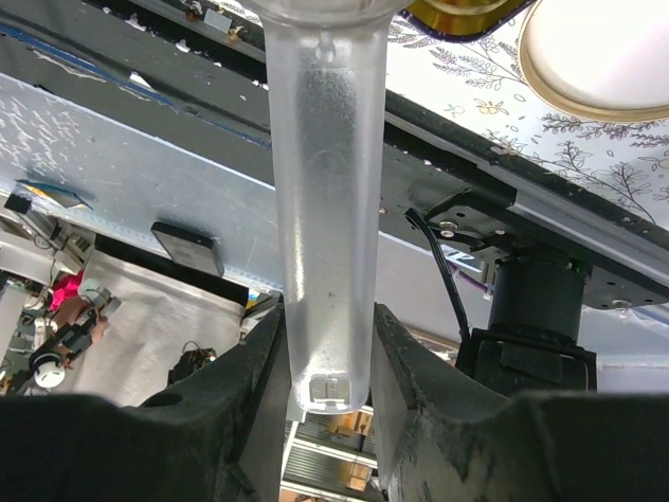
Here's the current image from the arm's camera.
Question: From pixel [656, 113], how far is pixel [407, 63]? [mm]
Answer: Roughly 109 mm.

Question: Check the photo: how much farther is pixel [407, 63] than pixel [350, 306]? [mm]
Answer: Roughly 105 mm.

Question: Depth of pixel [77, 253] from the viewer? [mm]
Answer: Roughly 920 mm.

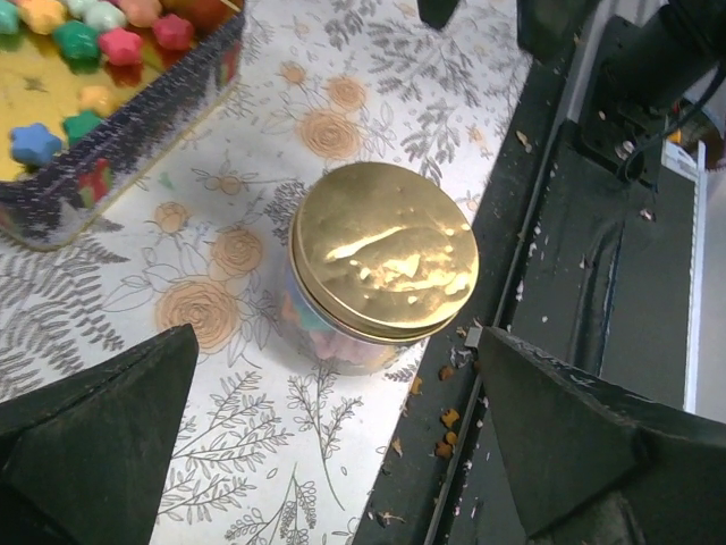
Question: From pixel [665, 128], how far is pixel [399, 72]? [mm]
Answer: Roughly 235 mm.

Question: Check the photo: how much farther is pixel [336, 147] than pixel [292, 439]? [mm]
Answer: Roughly 86 mm.

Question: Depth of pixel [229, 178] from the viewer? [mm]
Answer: Roughly 277 mm.

